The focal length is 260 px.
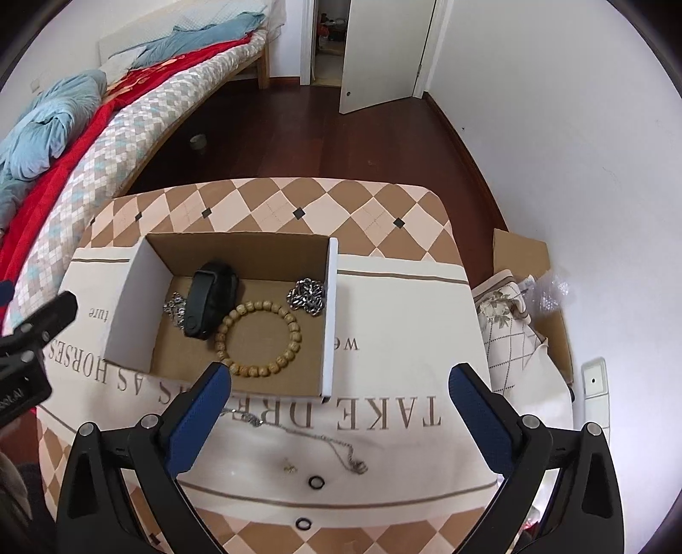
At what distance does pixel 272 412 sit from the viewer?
20.2 centimetres

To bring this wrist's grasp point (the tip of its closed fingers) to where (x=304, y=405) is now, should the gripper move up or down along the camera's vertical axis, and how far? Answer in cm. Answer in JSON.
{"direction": "down", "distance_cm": 6.2}

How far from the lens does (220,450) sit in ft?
0.59

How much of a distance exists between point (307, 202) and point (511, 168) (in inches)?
37.31

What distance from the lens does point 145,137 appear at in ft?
1.44

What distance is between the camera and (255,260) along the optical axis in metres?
0.23

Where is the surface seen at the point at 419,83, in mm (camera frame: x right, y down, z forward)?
(610, -1570, 1475)

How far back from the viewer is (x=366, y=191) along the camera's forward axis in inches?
13.05

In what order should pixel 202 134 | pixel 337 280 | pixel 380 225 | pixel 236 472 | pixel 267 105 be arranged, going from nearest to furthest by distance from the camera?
pixel 236 472 < pixel 337 280 < pixel 380 225 < pixel 202 134 < pixel 267 105

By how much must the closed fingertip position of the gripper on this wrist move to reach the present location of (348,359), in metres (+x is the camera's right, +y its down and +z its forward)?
(0.007, 0.026, 0.101)

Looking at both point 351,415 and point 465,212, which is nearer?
point 351,415

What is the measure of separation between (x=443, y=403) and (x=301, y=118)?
5.014 ft

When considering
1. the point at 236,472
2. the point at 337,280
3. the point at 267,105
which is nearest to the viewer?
the point at 236,472

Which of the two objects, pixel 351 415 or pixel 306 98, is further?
pixel 306 98

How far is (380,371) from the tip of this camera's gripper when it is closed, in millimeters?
110

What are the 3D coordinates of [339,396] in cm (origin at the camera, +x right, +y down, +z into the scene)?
(0.0, 9.2, 21.4)

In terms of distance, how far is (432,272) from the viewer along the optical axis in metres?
0.28

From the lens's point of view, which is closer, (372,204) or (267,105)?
(372,204)

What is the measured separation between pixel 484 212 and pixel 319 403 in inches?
44.90

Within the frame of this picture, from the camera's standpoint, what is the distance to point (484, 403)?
0.07 metres

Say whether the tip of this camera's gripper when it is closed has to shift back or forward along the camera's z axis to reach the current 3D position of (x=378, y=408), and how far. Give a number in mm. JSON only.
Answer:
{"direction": "forward", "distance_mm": 82}

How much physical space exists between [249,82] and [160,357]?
84.13 inches

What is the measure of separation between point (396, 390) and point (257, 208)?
0.26 metres

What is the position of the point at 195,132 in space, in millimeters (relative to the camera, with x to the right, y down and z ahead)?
(-841, -916, 1159)

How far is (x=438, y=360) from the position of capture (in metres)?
0.24

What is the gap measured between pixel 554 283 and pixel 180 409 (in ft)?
2.61

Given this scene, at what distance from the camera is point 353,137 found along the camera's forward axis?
46.25 inches
